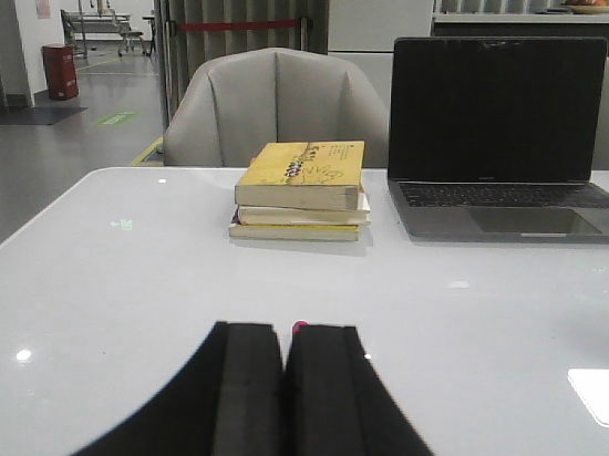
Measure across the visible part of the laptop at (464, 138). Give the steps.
Actual size ~ 29.5 cm
Opposite edges: (390, 138), (594, 139)
Size in the image = sqrt((594 - 390)**2 + (139 - 138)**2) = 204 px
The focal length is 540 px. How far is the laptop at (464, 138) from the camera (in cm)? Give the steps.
Depth = focal length * actual size / size in the image = 540 * 29.5 / 204 = 78.1 cm
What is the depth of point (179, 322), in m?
0.48
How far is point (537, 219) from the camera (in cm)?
67.2
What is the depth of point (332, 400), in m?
0.09
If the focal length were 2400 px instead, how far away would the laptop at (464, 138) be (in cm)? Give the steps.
Depth = focal length * actual size / size in the image = 2400 * 29.5 / 204 = 347.1 cm
